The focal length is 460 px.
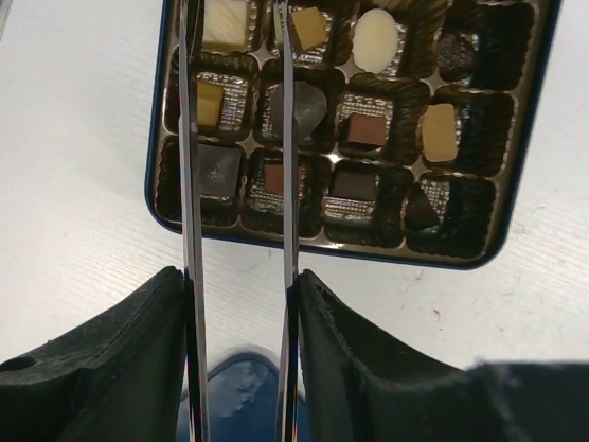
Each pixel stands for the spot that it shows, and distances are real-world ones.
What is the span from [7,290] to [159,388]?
9.05 inches

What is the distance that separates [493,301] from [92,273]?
0.257 m

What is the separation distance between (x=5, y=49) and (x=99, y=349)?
0.253 meters

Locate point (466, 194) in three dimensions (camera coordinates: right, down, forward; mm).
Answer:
(96, -15, 268)

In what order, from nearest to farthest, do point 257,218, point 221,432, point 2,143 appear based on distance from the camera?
point 257,218, point 2,143, point 221,432

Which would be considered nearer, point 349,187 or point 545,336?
point 349,187

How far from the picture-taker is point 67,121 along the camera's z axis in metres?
0.263

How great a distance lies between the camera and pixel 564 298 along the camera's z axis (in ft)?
1.023

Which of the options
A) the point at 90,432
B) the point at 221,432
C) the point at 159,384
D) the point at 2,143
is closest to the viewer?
the point at 90,432

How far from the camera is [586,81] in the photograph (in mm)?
291

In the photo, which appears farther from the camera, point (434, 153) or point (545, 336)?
point (545, 336)

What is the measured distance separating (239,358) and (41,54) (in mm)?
220

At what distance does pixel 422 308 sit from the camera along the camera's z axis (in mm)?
303

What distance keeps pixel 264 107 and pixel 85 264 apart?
0.486 feet

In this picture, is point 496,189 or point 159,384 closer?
point 159,384

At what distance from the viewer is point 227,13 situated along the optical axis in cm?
24.5

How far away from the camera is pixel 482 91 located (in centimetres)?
24.2

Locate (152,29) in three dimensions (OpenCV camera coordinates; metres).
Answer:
(-0.083, -0.111, 0.259)

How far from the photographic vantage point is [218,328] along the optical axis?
292mm

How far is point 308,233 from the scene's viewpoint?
0.236 metres

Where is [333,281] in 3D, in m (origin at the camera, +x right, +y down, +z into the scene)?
(0.024, 0.038, 0.294)

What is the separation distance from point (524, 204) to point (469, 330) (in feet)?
0.288

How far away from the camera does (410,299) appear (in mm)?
302
